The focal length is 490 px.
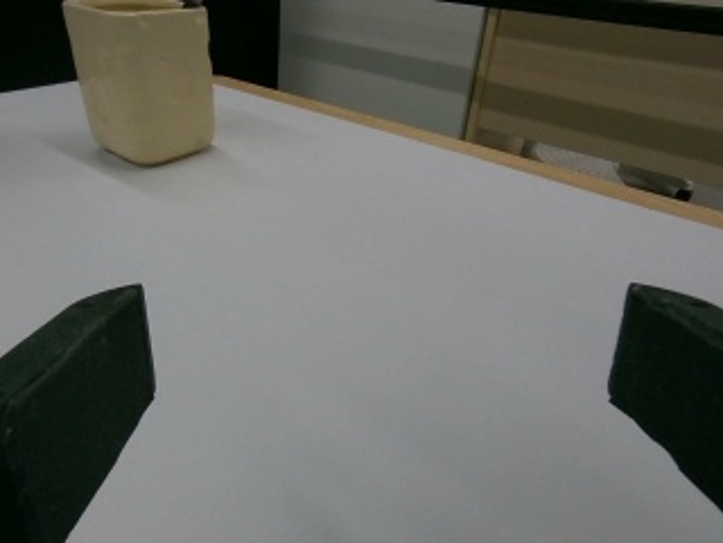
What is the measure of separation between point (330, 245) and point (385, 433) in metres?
0.140

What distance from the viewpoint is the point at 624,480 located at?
0.594 feet

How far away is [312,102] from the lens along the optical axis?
58.3cm

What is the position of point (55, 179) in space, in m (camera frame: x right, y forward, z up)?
(-0.227, 0.352, 0.068)

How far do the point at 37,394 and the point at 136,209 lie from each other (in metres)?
0.292

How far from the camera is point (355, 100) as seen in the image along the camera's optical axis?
5.651ft

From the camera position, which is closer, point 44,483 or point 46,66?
point 44,483

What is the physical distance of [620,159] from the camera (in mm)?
1377

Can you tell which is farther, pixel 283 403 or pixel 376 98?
pixel 376 98

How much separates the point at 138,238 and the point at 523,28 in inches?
53.75

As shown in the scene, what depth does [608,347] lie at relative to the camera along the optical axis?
0.796 feet

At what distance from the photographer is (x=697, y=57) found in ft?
3.851

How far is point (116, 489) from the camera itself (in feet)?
0.523

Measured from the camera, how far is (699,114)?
48.32 inches

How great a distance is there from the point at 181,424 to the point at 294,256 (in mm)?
128

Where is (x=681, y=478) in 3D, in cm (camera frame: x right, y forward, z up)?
(11.6, 18.4, -7.6)

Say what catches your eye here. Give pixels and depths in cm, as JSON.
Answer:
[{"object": "cup", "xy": [141, 75], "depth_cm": 33.7}]

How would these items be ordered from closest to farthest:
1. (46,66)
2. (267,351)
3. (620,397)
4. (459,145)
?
(620,397), (267,351), (459,145), (46,66)
